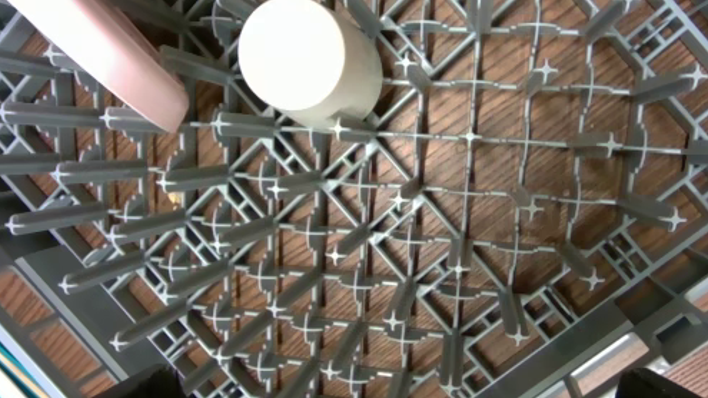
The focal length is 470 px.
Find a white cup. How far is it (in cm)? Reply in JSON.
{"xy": [311, 68], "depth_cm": 23.9}
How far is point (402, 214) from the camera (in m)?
0.35
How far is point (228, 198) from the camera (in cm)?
36.3
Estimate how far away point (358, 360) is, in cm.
37.4
